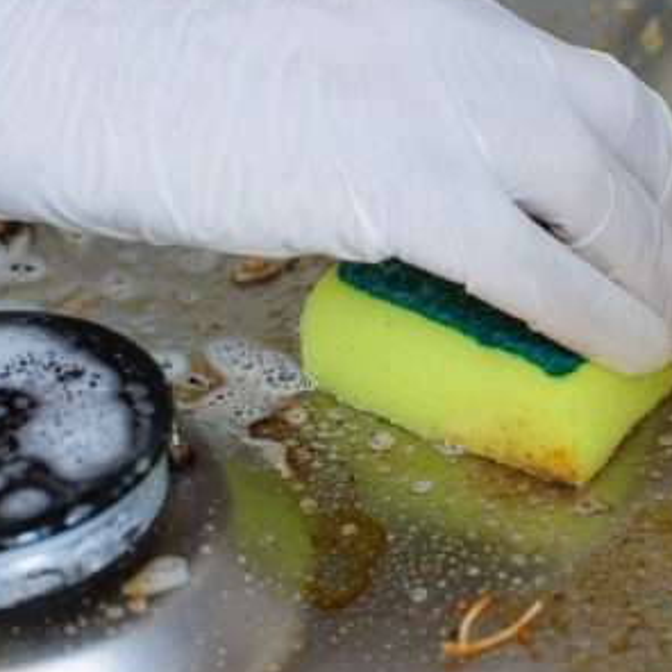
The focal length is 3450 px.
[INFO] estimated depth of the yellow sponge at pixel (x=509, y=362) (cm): 74.7
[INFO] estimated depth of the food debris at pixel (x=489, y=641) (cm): 71.8
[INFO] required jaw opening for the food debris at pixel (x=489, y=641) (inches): 0.4
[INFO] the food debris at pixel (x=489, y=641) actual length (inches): 0.9
